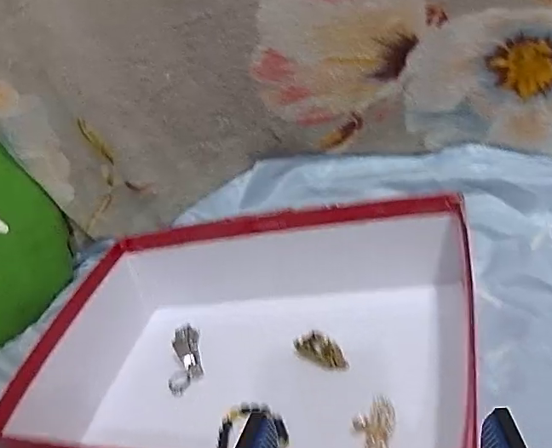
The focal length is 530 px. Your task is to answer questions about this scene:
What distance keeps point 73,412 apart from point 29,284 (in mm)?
278

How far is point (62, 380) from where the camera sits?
0.41 m

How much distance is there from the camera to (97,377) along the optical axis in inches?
17.59

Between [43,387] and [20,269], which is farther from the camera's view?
[20,269]

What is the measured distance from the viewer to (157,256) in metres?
0.51

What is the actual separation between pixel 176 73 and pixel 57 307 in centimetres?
32.3

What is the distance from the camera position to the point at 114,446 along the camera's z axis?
39.2 cm

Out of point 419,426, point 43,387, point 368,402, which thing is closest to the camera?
point 419,426

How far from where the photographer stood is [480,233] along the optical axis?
451mm

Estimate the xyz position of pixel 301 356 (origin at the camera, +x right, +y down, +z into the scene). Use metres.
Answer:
(0.020, 0.107, 0.420)

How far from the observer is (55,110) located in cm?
58.9

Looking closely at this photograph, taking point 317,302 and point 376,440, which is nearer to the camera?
point 376,440

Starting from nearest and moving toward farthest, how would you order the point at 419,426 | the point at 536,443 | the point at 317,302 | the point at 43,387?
the point at 536,443 → the point at 419,426 → the point at 43,387 → the point at 317,302

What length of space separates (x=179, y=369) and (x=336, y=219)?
0.628ft

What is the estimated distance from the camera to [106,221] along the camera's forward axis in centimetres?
68.9

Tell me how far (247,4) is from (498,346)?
0.37 metres

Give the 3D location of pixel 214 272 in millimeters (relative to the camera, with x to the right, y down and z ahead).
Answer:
(-59, 44, 498)

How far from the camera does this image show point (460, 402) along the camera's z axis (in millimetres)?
329

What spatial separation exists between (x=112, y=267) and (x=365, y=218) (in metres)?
0.25

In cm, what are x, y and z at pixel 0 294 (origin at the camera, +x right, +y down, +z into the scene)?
(-35.6, 7.5, 60.6)

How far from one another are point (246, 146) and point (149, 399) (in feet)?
0.94

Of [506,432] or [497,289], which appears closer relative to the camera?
[506,432]

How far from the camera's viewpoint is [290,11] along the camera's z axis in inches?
18.15
